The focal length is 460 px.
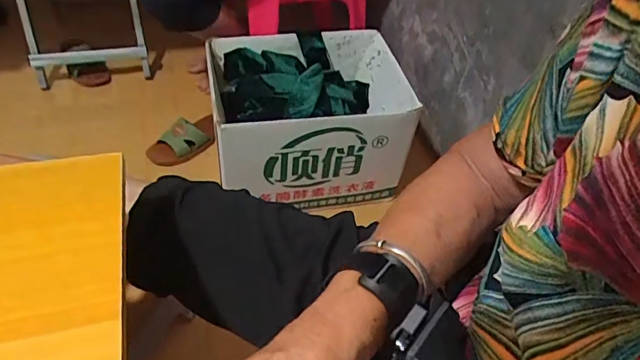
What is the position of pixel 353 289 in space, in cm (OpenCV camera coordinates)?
(2.1, 6.8, 28.4)

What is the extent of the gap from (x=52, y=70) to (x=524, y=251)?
120.0 centimetres

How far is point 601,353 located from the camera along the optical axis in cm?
22.0

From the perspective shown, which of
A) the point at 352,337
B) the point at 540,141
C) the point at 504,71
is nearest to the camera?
the point at 352,337

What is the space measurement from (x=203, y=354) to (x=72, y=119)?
2.223 feet

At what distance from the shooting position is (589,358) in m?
0.23

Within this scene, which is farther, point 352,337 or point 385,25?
point 385,25

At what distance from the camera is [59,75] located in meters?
1.14

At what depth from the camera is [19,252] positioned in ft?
1.10

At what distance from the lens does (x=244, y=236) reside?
1.498ft

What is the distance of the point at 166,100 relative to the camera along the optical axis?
1271 millimetres

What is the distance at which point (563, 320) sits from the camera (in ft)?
0.80

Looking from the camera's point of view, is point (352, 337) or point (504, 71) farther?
point (504, 71)

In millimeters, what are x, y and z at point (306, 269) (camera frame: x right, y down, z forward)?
(-13, 86, 440)

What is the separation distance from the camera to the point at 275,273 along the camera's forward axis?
438mm

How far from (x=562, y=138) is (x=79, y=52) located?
3.788 feet

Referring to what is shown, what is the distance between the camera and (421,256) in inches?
12.52

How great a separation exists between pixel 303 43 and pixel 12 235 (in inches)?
28.49

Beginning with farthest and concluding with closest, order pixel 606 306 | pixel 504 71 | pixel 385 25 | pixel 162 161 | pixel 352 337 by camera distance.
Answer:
1. pixel 385 25
2. pixel 162 161
3. pixel 504 71
4. pixel 352 337
5. pixel 606 306

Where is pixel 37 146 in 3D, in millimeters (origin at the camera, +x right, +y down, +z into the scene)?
(-651, -78, 1054)

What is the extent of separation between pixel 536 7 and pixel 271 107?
0.49 meters

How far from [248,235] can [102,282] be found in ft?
0.52

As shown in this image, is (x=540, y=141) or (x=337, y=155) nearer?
(x=540, y=141)
